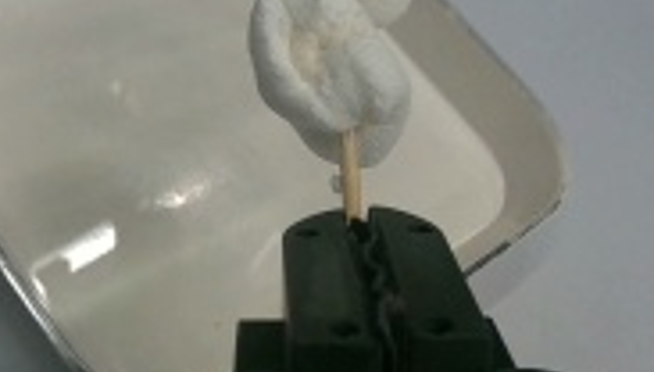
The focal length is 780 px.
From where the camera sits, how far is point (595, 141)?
260 mm

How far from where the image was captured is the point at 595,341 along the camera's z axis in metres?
0.208

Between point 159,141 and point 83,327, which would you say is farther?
point 159,141

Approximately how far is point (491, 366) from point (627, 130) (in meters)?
0.211

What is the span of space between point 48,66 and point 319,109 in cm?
11.1

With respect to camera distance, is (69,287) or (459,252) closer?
(69,287)

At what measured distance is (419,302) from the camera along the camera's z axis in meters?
0.086

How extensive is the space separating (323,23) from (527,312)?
0.432 feet

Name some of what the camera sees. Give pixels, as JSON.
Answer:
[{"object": "thin wooden skewer", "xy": [348, 173]}]

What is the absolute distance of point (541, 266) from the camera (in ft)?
0.709

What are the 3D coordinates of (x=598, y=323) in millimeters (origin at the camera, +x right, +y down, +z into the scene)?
(73, 38, 213)

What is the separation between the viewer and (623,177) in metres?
0.255

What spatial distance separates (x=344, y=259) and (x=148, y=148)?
0.095 meters

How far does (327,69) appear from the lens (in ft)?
0.311

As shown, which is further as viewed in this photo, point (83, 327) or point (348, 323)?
point (83, 327)

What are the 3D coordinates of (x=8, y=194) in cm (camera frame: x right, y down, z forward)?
(-6.7, 0.2, 16.0)

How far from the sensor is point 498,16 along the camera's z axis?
27.8 cm

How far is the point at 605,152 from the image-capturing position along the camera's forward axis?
0.259 meters
